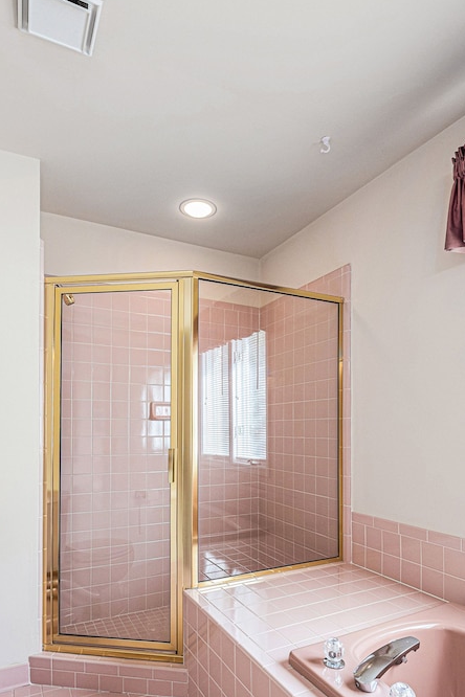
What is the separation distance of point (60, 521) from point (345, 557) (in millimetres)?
1454

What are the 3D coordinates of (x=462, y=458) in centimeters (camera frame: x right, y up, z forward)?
(90, -44, 170)

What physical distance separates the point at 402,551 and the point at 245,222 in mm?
2013

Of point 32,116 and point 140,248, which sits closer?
point 32,116

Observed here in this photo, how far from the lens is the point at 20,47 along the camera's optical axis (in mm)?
1549

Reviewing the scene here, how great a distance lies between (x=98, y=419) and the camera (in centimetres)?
221

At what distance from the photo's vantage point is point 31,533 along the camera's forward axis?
1.91 metres

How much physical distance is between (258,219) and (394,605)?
7.05 ft

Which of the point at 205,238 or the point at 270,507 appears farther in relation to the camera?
the point at 205,238

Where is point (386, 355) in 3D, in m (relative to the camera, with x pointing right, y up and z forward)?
(0.73, -0.04, 2.12)

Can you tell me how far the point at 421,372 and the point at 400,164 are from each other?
0.97 meters

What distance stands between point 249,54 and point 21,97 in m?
0.87

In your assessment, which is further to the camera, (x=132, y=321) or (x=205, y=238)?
(x=205, y=238)

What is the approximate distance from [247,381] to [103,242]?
133 cm

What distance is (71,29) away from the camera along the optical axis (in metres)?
1.47

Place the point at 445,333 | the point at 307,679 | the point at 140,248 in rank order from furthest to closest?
the point at 140,248, the point at 445,333, the point at 307,679

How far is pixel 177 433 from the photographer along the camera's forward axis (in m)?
2.04

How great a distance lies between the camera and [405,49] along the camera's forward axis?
1.55 metres

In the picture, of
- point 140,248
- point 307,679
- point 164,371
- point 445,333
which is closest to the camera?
point 307,679

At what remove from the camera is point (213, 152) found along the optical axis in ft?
6.93

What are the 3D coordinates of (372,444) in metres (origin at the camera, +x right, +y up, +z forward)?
(0.69, -0.48, 2.14)

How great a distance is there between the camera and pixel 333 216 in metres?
2.60

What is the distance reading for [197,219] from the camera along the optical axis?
2.76 meters
